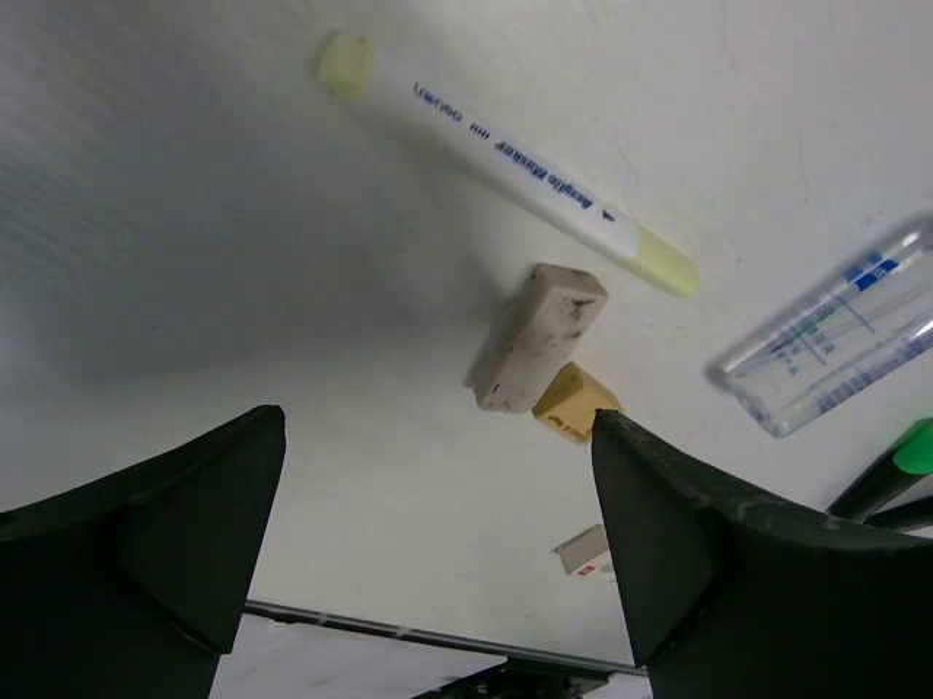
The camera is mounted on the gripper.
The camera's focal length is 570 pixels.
Along the tool axis, the white eraser near column 559, row 305 sits beyond the tool tip by 34 mm.
The lateral correction needed for the white eraser near column 559, row 305 is to the right.
